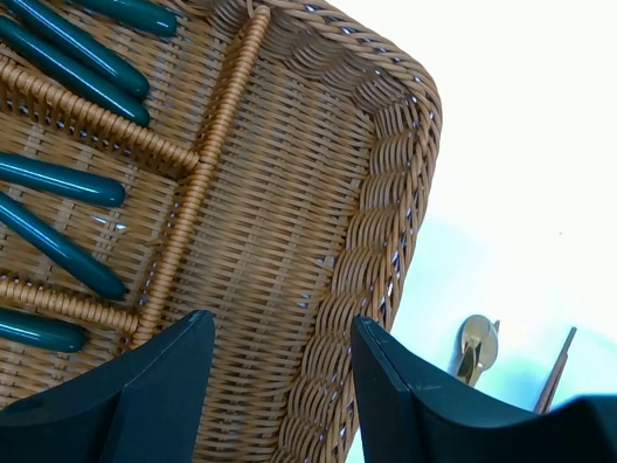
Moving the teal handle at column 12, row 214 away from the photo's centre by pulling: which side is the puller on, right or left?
Left

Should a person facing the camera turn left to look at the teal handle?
No

